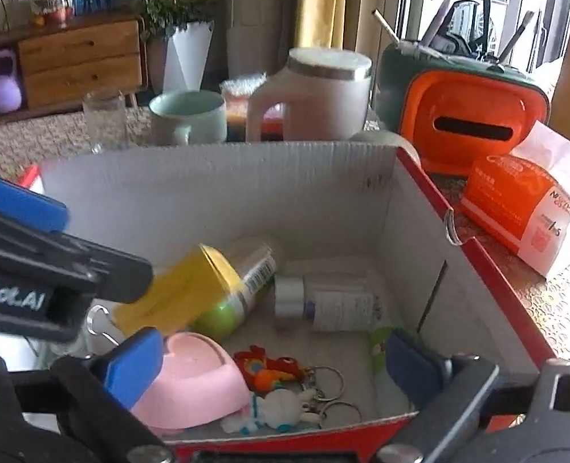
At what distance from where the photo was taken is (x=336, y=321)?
283 mm

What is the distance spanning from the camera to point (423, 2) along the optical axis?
58.85 inches

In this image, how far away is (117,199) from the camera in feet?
0.950

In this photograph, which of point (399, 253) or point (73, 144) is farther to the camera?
point (73, 144)

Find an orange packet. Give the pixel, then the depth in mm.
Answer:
(530, 206), 343 mm

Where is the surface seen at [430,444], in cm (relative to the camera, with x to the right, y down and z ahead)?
(2.3, 3.3, 5.8)

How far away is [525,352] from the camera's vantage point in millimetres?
164

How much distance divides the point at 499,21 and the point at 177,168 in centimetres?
207.2

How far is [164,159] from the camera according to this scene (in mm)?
281

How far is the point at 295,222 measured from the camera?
32.6cm

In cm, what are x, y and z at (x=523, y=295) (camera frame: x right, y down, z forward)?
(21.0, 5.6, 33.0)

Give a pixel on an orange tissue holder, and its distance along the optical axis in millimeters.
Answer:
[476,126], 418 millimeters

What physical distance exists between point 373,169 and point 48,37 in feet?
5.084

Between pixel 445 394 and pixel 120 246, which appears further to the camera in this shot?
pixel 120 246

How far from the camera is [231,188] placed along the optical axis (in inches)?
11.89

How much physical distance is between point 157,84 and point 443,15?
1505 mm

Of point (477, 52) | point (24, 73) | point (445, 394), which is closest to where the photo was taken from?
point (445, 394)

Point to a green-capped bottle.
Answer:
(220,319)

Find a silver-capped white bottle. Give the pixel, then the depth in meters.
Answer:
[331, 303], 0.281 meters

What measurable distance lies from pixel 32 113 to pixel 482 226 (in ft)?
5.449

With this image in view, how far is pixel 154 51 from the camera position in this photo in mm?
1559
